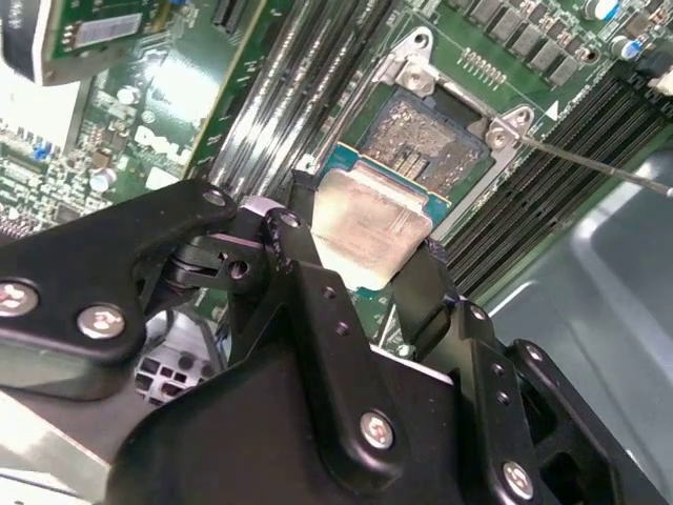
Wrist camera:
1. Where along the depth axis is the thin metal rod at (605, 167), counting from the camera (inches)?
Close to 6in.
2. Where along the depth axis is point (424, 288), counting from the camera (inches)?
Close to 5in.
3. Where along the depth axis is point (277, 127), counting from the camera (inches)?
Close to 7in.
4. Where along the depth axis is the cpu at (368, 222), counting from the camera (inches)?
Close to 6in.
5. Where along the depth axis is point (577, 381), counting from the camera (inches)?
Close to 7in.
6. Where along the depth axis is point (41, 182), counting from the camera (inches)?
Close to 8in.
